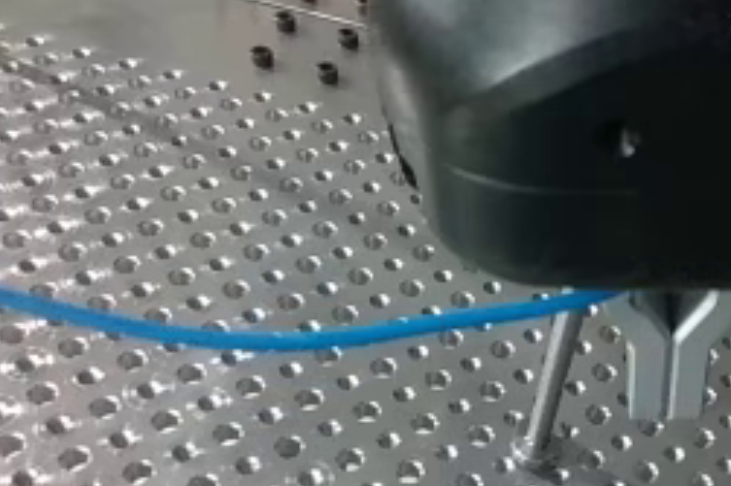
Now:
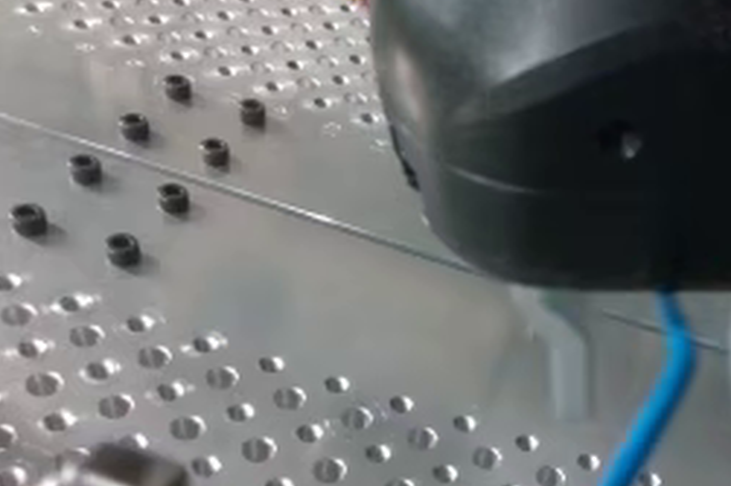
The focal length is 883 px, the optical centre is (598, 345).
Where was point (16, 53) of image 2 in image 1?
out of view
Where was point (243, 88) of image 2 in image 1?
out of view
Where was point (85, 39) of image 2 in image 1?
out of view
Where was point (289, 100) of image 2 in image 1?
out of view
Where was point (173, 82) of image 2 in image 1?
out of view
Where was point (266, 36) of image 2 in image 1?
out of view
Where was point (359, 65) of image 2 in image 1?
out of view
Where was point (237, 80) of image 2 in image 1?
out of view
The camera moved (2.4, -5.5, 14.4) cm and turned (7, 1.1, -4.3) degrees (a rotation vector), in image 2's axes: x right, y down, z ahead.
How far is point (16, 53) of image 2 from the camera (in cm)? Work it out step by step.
Same point in image 1: out of view, so can't triangulate
Depth by eye ≈ 33.8 cm
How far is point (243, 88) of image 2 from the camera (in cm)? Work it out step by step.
Same point in image 1: out of view, so can't triangulate
Depth by eye ≈ 36.0 cm
